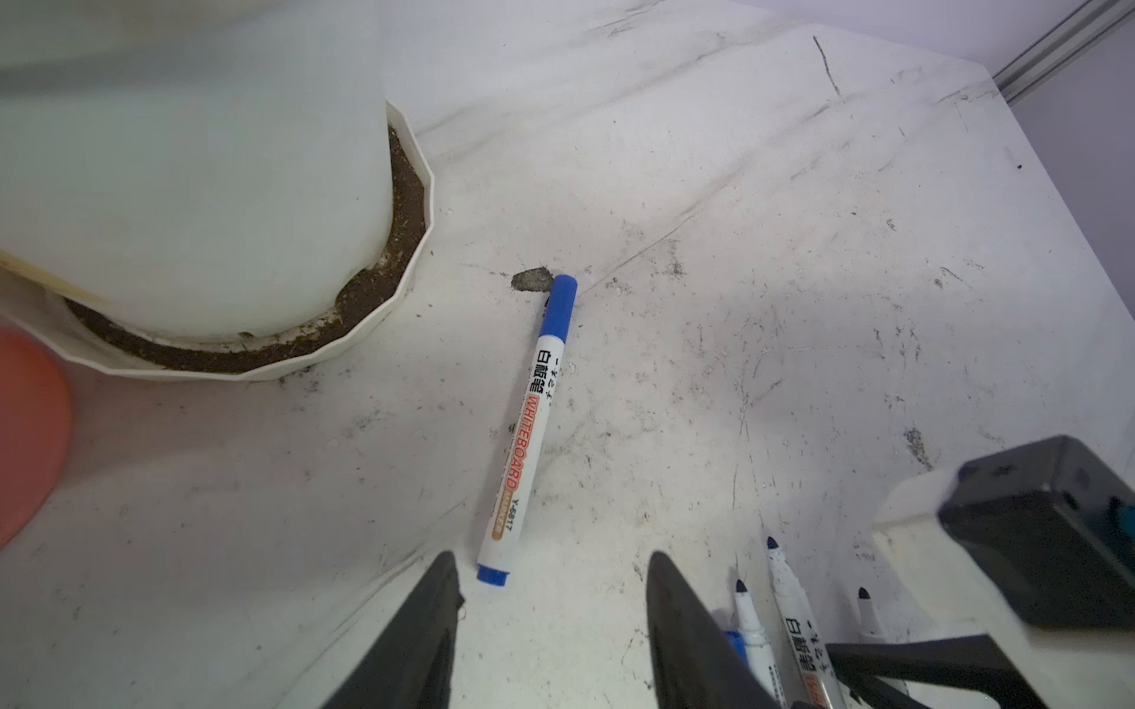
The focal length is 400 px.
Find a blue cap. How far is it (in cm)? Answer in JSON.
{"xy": [561, 301], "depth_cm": 20.4}
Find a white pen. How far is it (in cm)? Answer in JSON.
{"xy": [817, 673], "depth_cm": 17.8}
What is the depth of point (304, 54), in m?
0.086
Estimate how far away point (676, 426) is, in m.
0.212
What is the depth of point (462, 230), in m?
0.216
